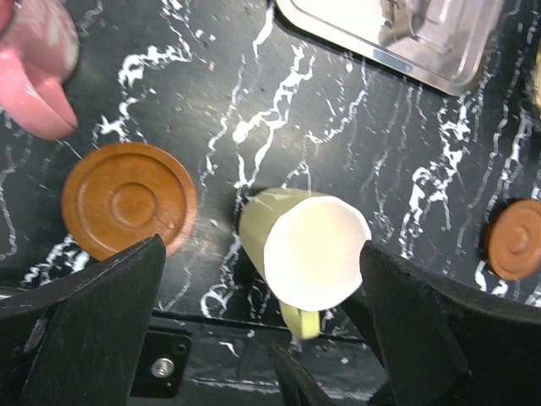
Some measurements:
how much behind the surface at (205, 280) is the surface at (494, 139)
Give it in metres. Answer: 0.082 m
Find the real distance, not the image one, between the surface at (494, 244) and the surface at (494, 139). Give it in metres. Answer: 0.133 m
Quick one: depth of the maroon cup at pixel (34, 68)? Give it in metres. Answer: 0.199 m
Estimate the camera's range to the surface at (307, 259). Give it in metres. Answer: 0.231 m
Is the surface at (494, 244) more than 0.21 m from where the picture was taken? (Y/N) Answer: Y
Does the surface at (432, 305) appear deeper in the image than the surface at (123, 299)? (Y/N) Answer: N
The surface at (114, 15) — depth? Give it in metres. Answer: 0.266 m
